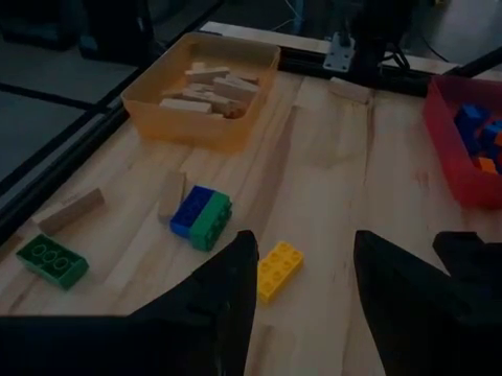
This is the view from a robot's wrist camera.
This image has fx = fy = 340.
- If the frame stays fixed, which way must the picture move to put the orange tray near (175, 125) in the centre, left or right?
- Right
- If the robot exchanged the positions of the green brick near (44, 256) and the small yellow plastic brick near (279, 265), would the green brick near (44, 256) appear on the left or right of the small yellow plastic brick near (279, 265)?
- Right
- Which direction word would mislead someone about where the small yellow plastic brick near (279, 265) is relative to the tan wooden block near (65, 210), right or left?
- Left
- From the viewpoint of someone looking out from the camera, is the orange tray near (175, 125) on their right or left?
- Left
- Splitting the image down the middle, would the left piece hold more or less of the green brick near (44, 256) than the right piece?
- More
